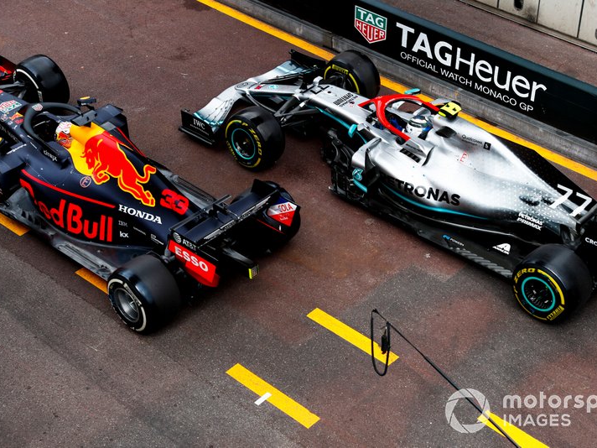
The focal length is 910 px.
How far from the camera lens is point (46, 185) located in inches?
458

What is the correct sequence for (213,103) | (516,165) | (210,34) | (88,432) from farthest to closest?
1. (210,34)
2. (213,103)
3. (516,165)
4. (88,432)

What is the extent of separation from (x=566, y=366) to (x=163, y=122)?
7.31m

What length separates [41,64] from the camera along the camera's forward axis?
14033 mm

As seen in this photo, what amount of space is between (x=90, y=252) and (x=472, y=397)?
197 inches

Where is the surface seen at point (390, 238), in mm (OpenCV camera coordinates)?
(1216, 194, 11998)

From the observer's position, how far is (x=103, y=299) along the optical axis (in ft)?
36.4

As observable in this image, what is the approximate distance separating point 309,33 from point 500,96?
4.01 meters

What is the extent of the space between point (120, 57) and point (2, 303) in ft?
20.2

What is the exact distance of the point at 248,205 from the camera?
1103cm

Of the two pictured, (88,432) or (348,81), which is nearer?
(88,432)

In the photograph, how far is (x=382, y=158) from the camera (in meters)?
12.0

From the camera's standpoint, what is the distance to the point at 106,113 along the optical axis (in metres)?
12.9

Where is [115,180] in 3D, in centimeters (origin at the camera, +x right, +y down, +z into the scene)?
(-227, -53, 1127)

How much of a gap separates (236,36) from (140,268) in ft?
24.1

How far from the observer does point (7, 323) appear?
1077 centimetres

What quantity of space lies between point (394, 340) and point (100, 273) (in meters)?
3.63

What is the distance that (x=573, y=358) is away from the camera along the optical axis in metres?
10.2

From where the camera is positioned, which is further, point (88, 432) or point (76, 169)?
point (76, 169)

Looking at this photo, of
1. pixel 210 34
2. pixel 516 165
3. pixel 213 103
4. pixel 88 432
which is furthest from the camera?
pixel 210 34

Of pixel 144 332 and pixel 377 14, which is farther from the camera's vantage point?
pixel 377 14

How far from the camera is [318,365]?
10146 mm

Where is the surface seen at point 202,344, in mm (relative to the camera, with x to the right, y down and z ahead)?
(-1104, 1384, 10456)
